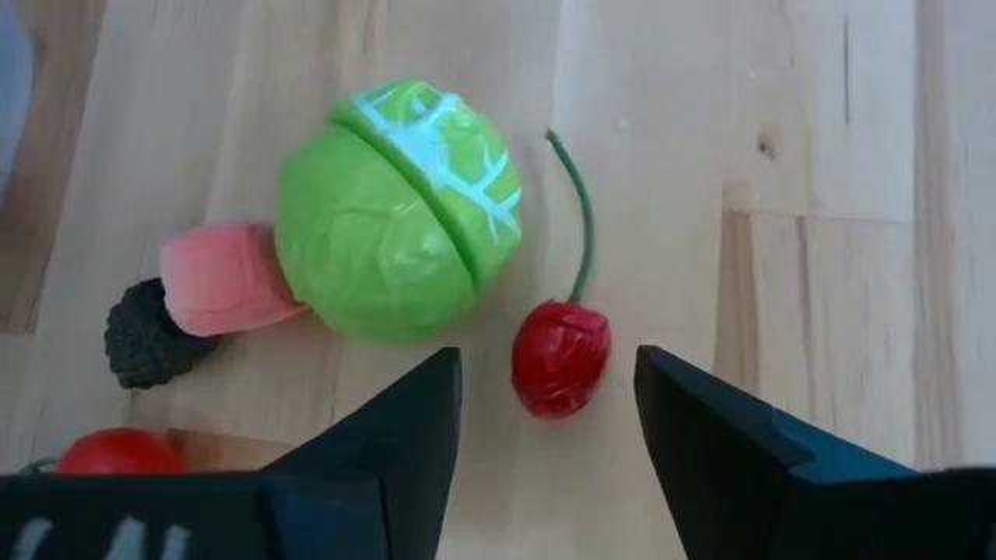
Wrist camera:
If the arm slides the green cabbage-like ball near (x=400, y=232) to the right in the image, does that move it away from or toward the red cherry near (x=561, y=357)?
Toward

Sweeping the gripper from the image's right edge toward its left edge, which object does it meet first, the green cabbage-like ball near (x=400, y=232) or the dark berry near (x=148, y=333)?
The green cabbage-like ball

If the dark berry near (x=148, y=333) were moved to the opposite side of the gripper, would it then be to the left of the gripper from the camera's view?
No

Using the usual image convention with the origin at the top-left corner, which has a greater row index: the green cabbage-like ball near (x=400, y=232) or the red cherry near (x=561, y=357)?
The red cherry

